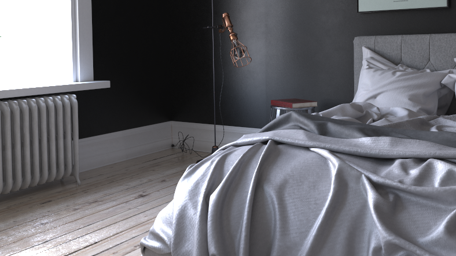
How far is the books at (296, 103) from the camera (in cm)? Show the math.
Endpoints: (270, 103), (317, 103)
True span ≈ 43.1 cm
Apparent span = 317 - 270 = 47 px
Focal length ≈ 510 px
Distance = focal length · true span / apparent span = 510 · 43.1 / 47 = 467.7 cm
